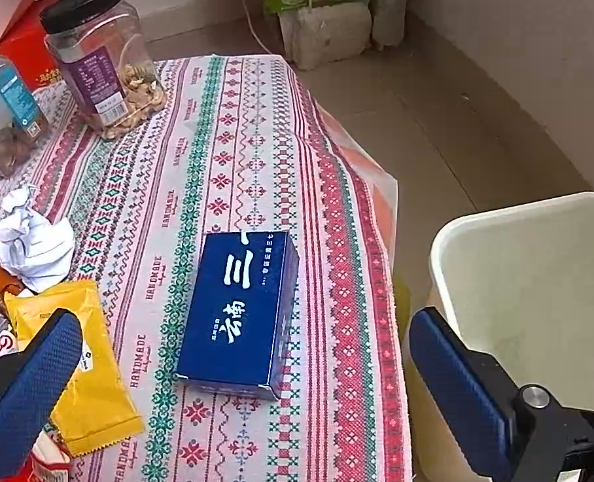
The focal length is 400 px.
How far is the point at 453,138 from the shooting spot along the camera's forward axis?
2.468 ft

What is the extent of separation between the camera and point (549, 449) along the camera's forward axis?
2.23 inches

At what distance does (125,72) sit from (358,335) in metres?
0.353

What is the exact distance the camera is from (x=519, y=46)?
60.4 cm

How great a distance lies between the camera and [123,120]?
0.412m

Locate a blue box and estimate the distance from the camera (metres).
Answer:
(242, 314), 0.237 metres

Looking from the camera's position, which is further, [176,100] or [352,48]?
[352,48]

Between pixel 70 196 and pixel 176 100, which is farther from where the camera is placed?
pixel 176 100

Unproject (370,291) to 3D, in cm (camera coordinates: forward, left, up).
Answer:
(28.5, -5.3, -3.6)

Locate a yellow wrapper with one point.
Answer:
[89, 358]

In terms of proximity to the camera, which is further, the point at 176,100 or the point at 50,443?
the point at 176,100

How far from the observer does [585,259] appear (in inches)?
13.43

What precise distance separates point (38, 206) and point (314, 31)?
727 millimetres

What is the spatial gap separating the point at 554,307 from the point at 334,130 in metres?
0.368

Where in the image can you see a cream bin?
[569,298]

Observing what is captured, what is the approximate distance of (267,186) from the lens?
351 millimetres

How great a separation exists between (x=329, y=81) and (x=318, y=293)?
73.9cm

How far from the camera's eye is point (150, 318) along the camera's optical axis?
284 millimetres

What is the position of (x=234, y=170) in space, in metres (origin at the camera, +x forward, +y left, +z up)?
(0.364, 0.057, 0.065)

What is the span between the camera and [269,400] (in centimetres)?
24.6
